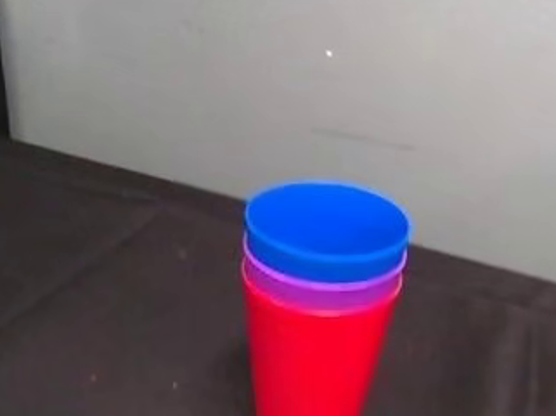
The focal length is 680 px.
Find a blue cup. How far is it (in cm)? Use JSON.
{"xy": [331, 233], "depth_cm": 29.5}
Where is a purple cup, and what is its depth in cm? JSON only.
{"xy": [305, 293], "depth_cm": 24.3}
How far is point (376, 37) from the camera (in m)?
0.709
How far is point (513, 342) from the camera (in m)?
0.375
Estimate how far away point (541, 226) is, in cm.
72.1
